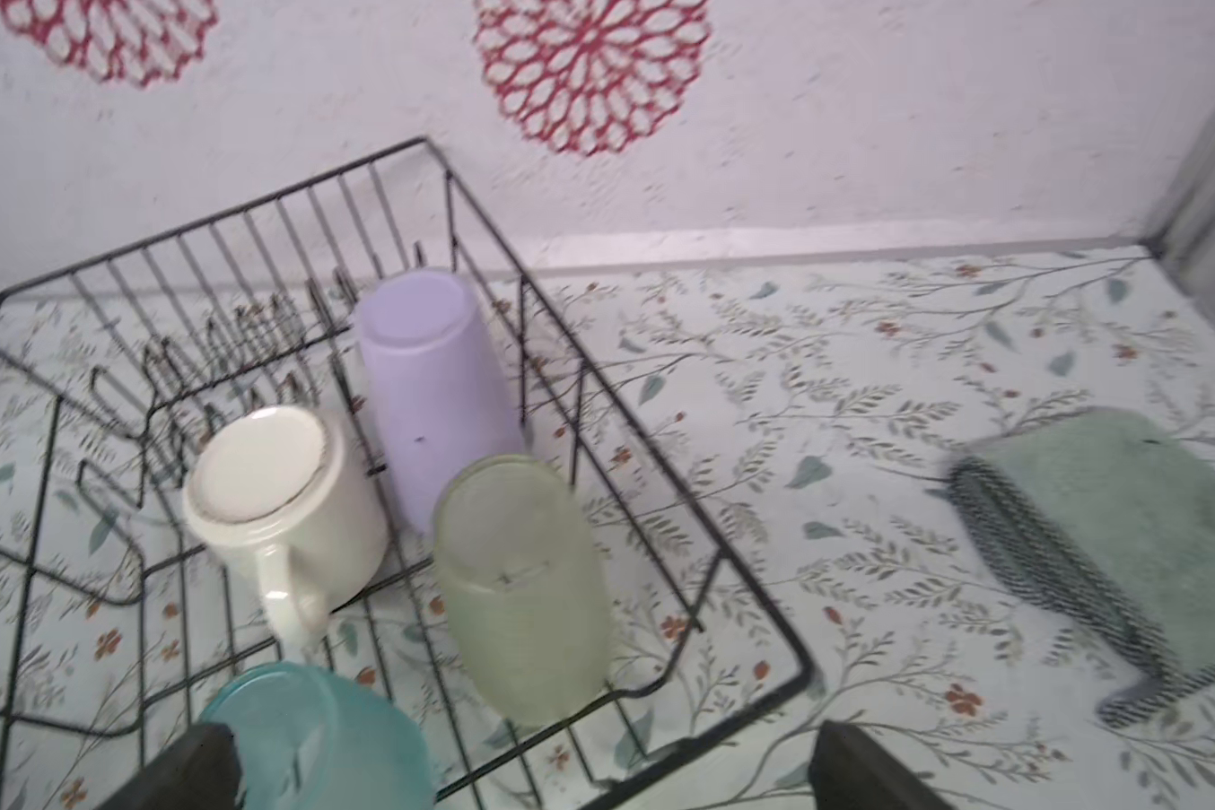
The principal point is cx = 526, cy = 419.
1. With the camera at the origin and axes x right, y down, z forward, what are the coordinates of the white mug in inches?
-4.7, 1.5, 11.3
